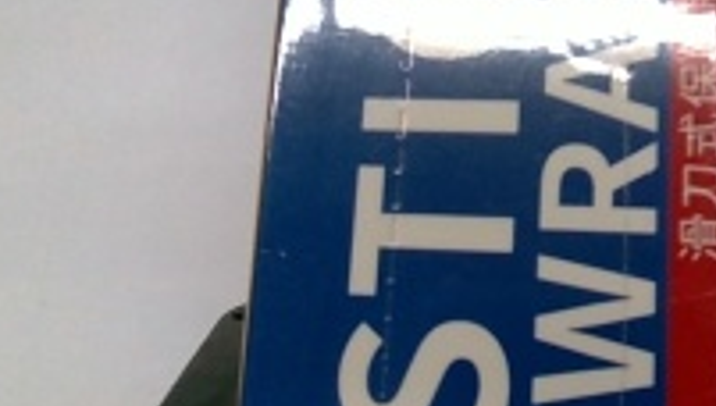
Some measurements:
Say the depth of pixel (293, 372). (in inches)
2.8 inches
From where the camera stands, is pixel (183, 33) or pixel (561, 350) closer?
Pixel (561, 350)
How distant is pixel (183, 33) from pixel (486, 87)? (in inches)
7.6 inches
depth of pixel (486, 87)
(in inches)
3.0 inches
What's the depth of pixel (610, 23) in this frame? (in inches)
3.0 inches
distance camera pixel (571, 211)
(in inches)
2.8 inches
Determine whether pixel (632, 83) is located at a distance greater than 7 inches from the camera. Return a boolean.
False
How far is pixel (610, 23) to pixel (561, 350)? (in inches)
1.3 inches
